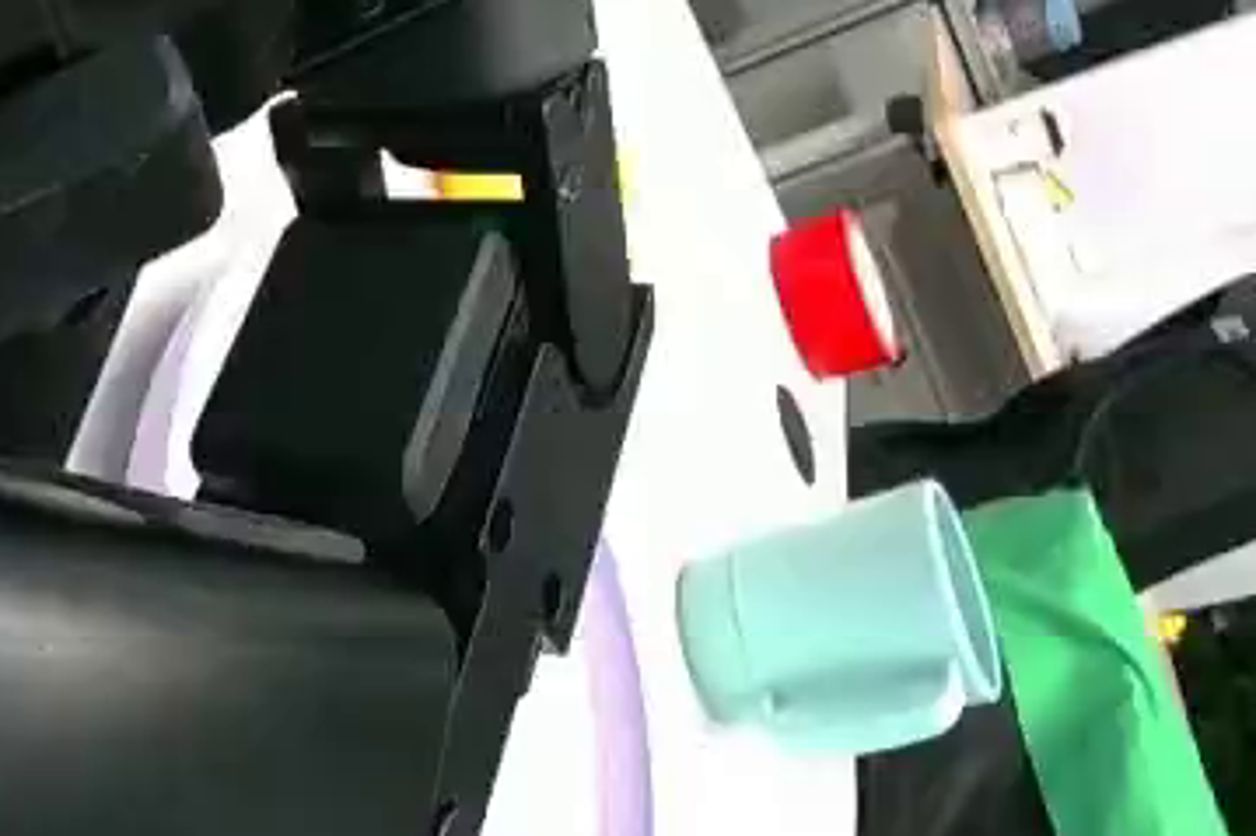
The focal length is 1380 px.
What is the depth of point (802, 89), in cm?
196.9
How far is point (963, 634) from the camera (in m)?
0.451
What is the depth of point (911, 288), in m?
1.788
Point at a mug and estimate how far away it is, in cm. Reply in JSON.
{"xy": [841, 631], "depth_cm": 46.1}
